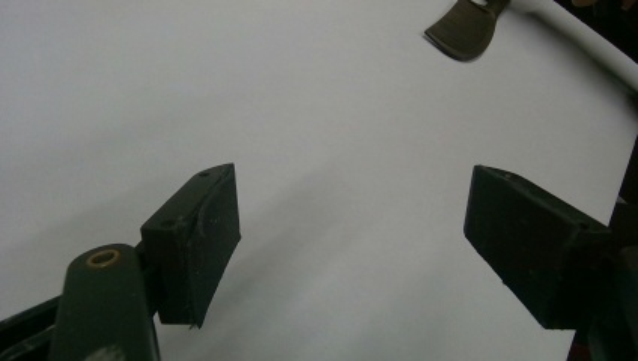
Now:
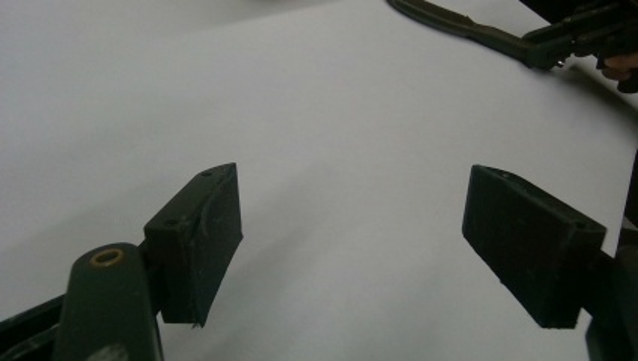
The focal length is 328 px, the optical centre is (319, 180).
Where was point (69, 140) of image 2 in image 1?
[87, 81]
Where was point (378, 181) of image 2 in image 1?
[377, 135]
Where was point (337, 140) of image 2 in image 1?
[339, 97]
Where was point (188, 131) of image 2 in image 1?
[197, 80]
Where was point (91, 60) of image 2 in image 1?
[107, 13]
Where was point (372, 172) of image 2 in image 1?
[371, 127]
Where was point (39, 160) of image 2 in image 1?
[60, 96]
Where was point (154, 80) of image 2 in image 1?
[165, 34]
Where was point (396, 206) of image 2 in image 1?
[394, 159]
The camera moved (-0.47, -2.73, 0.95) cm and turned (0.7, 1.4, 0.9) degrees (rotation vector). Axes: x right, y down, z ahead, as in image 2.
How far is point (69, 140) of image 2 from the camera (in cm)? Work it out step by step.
Same point in image 1: (87, 81)
Lens distortion: small
Corrected for the turn = (87, 81) rotated by (-0.7, -1.4, -0.9) degrees = (74, 87)
Disparity in y = 87 - 140 = -53 px
Pixels from centre = 87 - 180 = -93 px
Depth = (focal length * move down - pixels from centre * move ahead) / disparity = (328 * (-2.73) - (-93) * 0.95) / (-53) = (-895.44 - (-88.35)) / (-53) = -807.09 / (-53) = 15.2 cm
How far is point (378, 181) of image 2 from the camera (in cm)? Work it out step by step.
Same point in image 1: (377, 135)
Lens distortion: small
Corrected for the turn = (377, 135) rotated by (-0.7, -1.4, -0.9) degrees = (368, 138)
Disparity in y = 138 - 181 = -43 px
Pixels from centre = 138 - 180 = -42 px
Depth = (focal length * move down - pixels from centre * move ahead) / disparity = (328 * (-2.73) - (-42) * 0.95) / (-43) = (-895.44 - (-39.9)) / (-43) = -855.54 / (-43) = 19.9 cm
